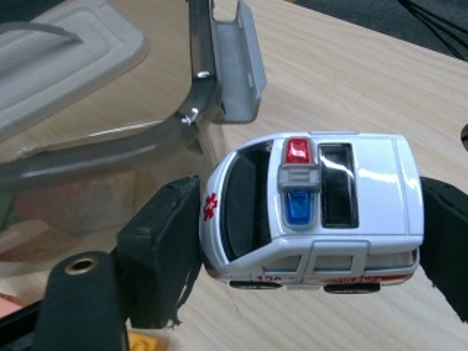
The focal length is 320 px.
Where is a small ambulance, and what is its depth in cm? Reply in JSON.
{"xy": [310, 212], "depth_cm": 7.4}
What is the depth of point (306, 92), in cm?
30.7
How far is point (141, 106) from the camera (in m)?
0.316
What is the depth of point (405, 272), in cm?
8.1
